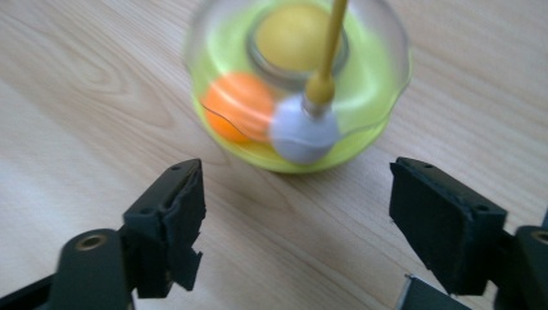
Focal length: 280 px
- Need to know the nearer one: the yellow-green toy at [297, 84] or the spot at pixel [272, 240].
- The yellow-green toy at [297, 84]
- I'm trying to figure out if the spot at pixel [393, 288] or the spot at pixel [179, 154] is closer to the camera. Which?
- The spot at pixel [393, 288]
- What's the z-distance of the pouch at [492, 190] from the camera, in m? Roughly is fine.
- Not visible
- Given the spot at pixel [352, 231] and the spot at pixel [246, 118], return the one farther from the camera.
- The spot at pixel [352, 231]
